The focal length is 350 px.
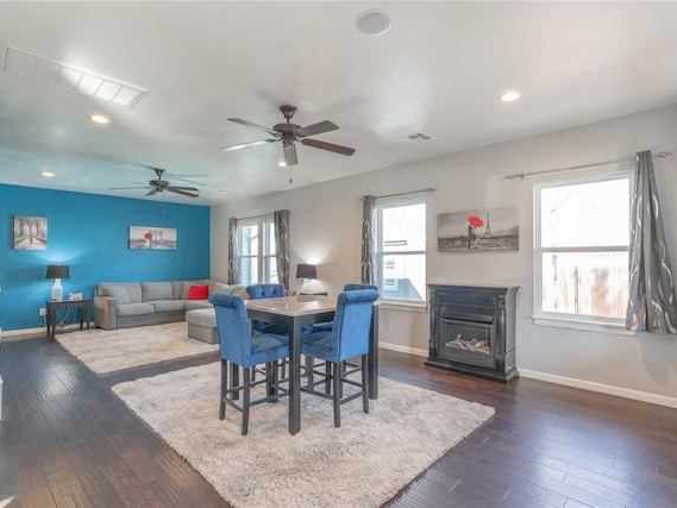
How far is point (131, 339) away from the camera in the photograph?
5818 mm

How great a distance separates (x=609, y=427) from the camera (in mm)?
2815

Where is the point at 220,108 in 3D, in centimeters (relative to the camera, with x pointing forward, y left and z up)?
(330, 110, 135)

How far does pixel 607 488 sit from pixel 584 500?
0.23 m

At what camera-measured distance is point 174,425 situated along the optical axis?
2820 mm

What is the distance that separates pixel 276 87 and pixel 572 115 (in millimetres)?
2843

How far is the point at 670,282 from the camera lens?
10.3ft

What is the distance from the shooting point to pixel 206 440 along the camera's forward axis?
102 inches

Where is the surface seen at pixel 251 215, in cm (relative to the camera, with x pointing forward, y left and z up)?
(789, 193, 85)

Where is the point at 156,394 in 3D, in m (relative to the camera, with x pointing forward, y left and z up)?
(3.45, 1.77, -1.36)

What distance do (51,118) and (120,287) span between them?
444cm

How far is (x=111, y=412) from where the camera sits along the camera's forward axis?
3.09 m

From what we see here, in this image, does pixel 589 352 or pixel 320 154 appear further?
pixel 320 154

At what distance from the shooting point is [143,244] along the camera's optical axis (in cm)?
801

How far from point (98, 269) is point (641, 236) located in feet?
29.0

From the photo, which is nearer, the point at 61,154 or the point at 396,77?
the point at 396,77

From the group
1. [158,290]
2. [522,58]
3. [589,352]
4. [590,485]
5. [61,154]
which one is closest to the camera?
[590,485]

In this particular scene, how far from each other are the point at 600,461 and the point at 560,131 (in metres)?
3.15

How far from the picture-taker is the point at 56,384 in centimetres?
377

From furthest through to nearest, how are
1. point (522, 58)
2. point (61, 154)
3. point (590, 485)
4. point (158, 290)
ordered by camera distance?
point (158, 290) > point (61, 154) > point (522, 58) > point (590, 485)

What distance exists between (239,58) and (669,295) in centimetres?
409

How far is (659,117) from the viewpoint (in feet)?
10.8
